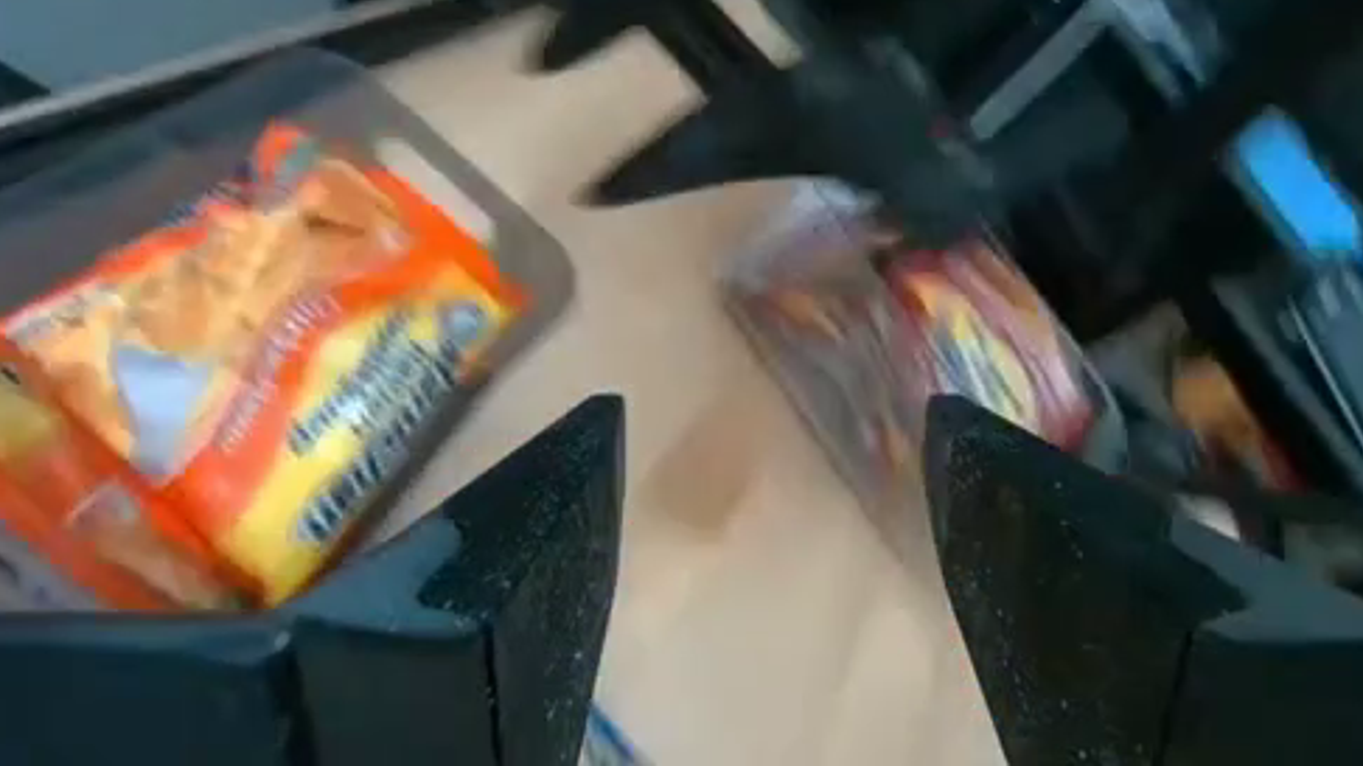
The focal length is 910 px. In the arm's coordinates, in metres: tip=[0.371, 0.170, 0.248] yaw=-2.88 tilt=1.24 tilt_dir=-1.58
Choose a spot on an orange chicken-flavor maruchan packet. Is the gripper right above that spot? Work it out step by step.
Orange chicken-flavor maruchan packet: at (245, 360)
Spot straight below the gripper: below the picture
Error right in the picture ≈ -0.044 m
Error up in the picture ≈ 0.100 m
Picture right, in the arm's axes = (cos(yaw), sin(yaw)) = (cos(-2.88), sin(-2.88)) = (-0.966, -0.259)
Picture up, in the arm's axes = (-sin(yaw), cos(yaw)) = (0.259, -0.966)
Move = error right × picture right + error up × picture up = -0.044 × (-0.966, -0.259) + 0.100 × (0.259, -0.966) = (0.068, -0.085) m
New position = tip + move = (0.371, 0.170) + (0.068, -0.085) = (0.439, 0.085) m
Distance to move = √(0.068² + (-0.085)²) = 0.109 m
Lined up (within 0.02 m)? 0.109 ≥ 0.02, so no
